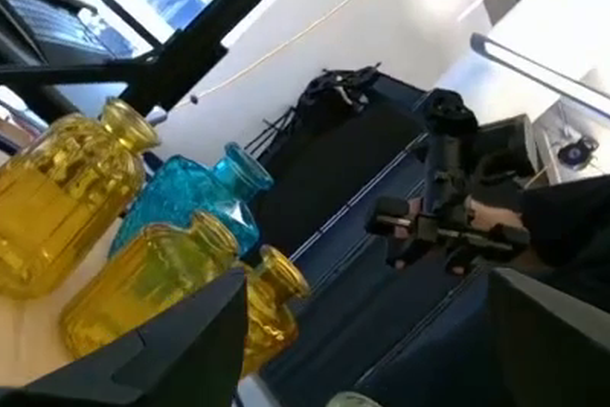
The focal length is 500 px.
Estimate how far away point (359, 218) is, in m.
2.940
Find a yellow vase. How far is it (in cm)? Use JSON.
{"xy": [23, 227], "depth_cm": 23.6}
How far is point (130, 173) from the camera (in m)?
0.250
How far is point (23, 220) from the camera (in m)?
0.235
